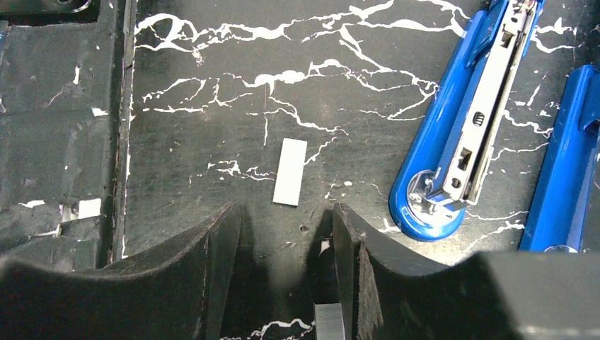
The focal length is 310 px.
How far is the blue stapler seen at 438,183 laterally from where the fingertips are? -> right by 7 centimetres
